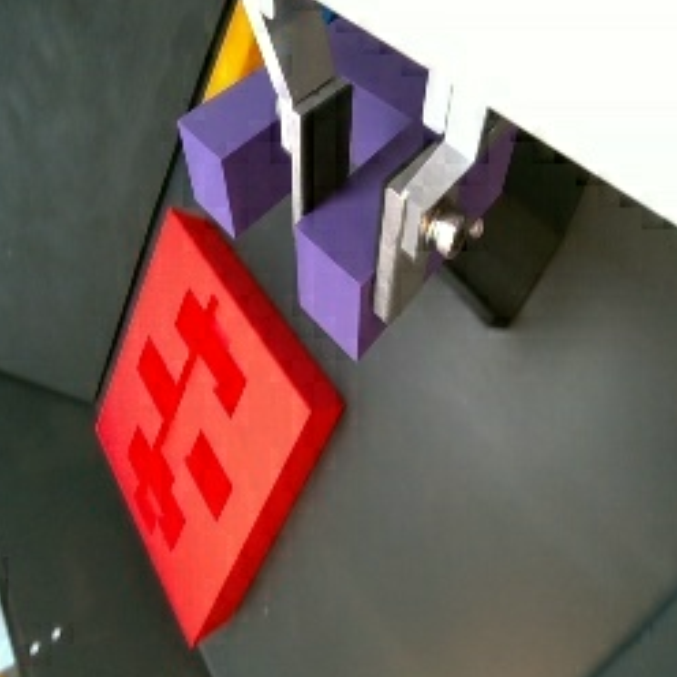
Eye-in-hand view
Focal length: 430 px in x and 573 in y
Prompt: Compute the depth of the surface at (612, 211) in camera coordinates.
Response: Approx. 270 mm.

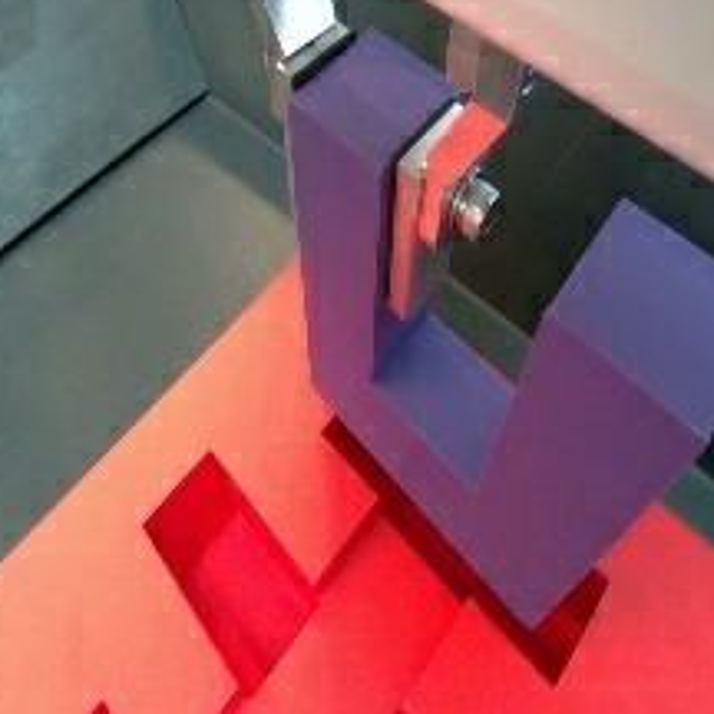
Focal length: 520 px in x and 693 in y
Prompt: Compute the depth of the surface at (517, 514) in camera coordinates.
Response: Approx. 142 mm.

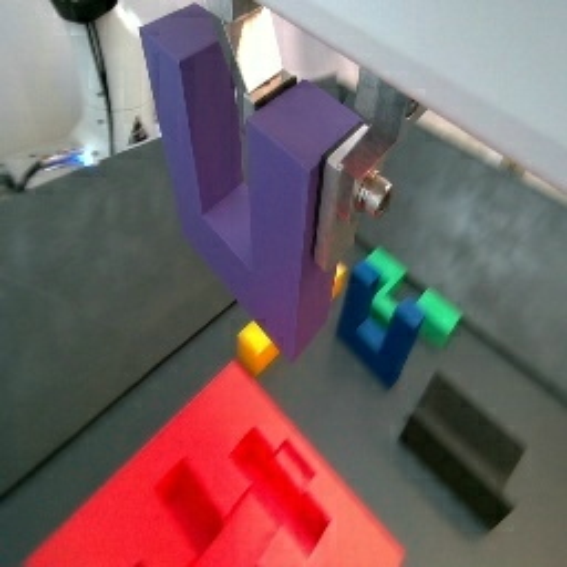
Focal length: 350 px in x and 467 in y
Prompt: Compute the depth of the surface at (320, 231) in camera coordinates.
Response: Approx. 128 mm.

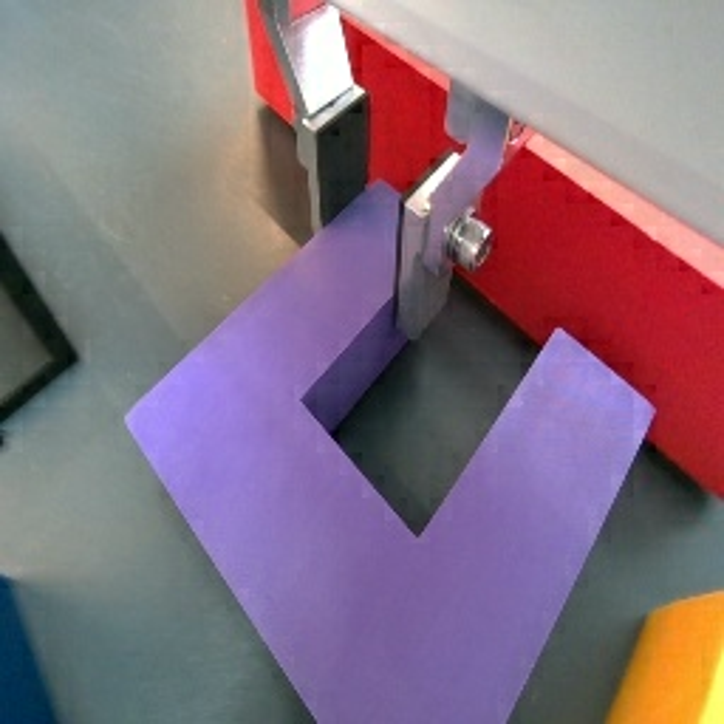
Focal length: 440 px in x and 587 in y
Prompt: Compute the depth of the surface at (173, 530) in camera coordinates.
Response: Approx. 132 mm.

